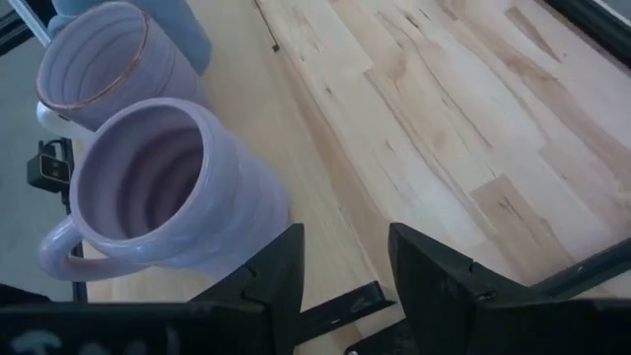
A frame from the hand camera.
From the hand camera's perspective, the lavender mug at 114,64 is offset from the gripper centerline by 53 mm up.
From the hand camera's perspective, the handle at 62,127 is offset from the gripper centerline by 10 mm up.
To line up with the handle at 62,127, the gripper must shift left.
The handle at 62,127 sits 232 mm from the camera.
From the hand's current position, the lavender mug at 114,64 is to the left.
